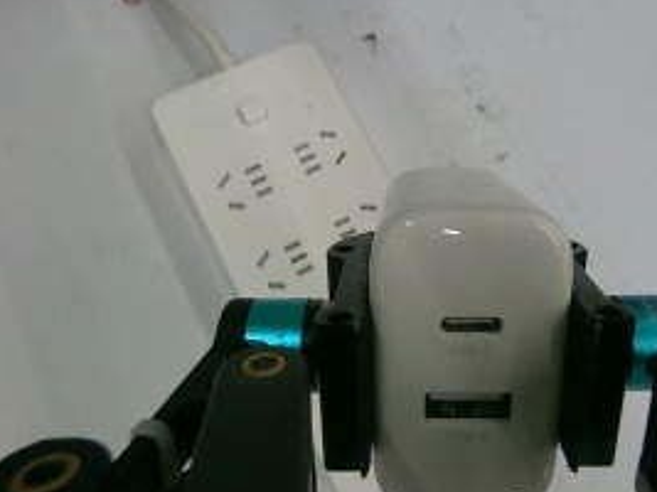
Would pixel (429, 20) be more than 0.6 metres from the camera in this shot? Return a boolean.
False
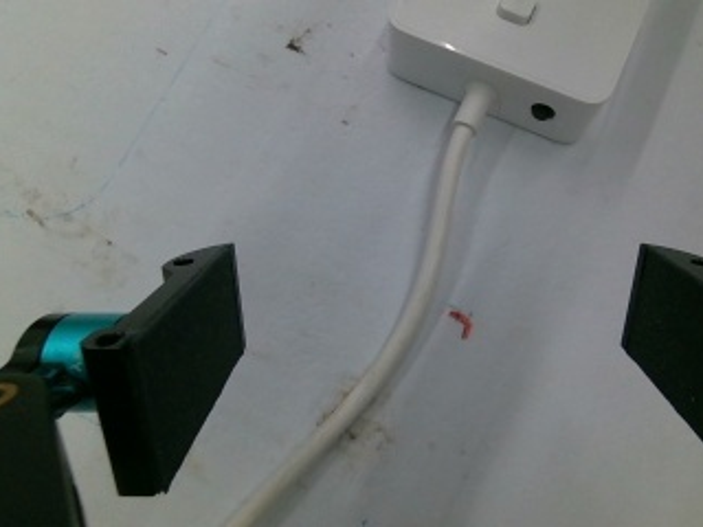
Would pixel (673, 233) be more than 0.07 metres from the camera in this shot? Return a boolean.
True
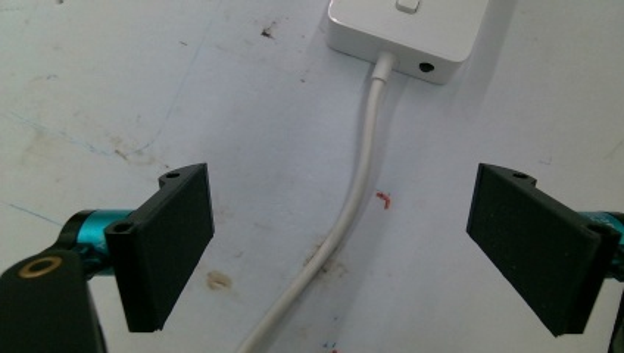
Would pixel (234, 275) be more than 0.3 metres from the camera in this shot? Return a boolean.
False
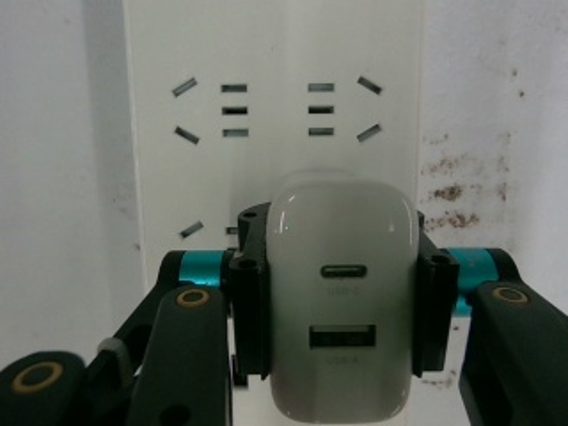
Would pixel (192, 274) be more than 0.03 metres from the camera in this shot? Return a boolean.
True
